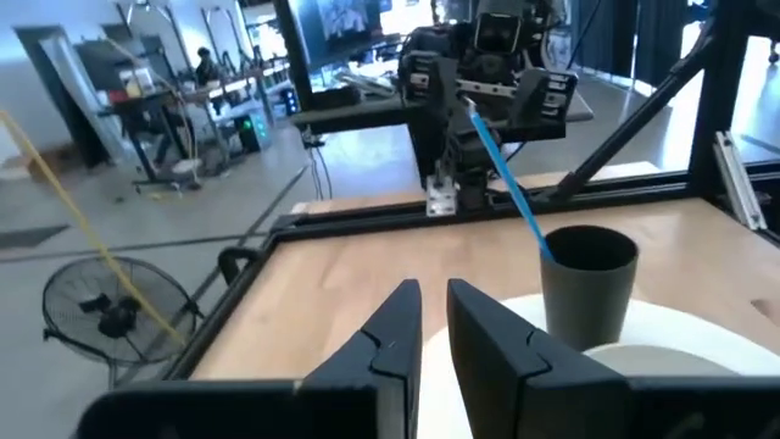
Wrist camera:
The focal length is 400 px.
Identify whether the cup @ (589, 276) is left or right of the gripper in the image. Return JSON.
=> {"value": "right"}
Teleop check — nudging the hand 13 cm forward, would it still be short of the cup @ (589, 276)? Return JSON.
=> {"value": true}
